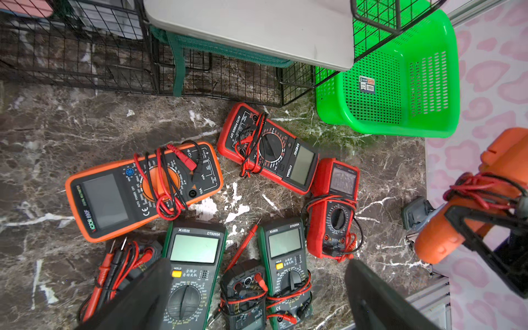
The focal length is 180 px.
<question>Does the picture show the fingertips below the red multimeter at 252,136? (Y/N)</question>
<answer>Y.</answer>
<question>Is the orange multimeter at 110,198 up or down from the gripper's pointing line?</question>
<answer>Down.</answer>
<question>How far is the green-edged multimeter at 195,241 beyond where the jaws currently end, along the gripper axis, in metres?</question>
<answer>0.131 metres.</answer>
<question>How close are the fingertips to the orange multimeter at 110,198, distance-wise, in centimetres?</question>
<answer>21.4 centimetres.</answer>
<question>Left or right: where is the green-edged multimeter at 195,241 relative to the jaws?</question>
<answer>Left.</answer>
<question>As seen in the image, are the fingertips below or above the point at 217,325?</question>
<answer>Above.</answer>
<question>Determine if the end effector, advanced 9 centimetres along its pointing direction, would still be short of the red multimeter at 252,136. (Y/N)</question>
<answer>Y.</answer>
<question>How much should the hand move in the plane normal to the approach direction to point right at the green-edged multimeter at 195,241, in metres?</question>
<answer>0.091 metres left, 0.127 metres down.</answer>
